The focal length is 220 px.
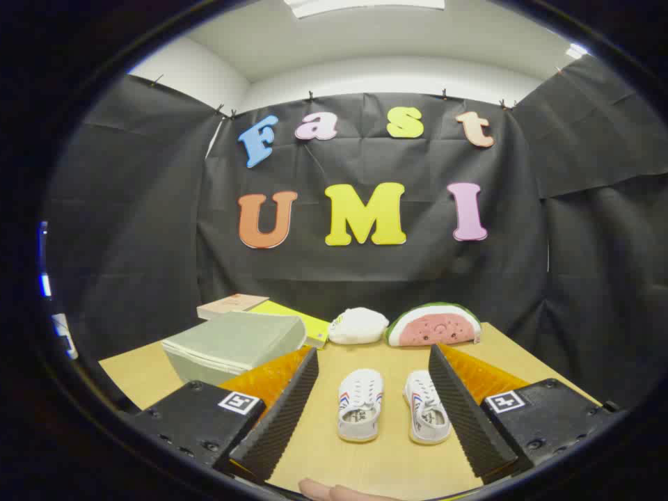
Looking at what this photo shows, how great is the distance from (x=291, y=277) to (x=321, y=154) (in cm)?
67.9

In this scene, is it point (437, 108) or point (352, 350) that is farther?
point (437, 108)

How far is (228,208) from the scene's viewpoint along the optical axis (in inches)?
41.69

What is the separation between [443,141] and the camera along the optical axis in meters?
0.868

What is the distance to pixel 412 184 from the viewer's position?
2.988 feet

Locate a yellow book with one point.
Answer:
[312,324]

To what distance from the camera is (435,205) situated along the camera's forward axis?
0.891m

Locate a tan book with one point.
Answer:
[229, 305]

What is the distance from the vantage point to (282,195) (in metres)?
1.032

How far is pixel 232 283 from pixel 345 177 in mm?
794

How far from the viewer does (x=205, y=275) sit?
1.042 meters

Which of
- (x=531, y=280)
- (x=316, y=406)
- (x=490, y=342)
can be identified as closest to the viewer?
(x=316, y=406)

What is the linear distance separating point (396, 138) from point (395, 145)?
0.055 meters

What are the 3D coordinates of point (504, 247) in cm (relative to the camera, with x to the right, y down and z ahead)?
(77.0, -2.2, 80.6)

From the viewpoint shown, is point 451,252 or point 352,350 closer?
point 352,350

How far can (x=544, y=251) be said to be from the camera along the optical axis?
711 mm

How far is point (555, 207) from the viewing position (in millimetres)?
617

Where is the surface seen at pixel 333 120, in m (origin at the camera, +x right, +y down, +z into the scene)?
(-0.039, -0.774, 0.978)

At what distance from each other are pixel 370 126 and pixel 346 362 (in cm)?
113.8
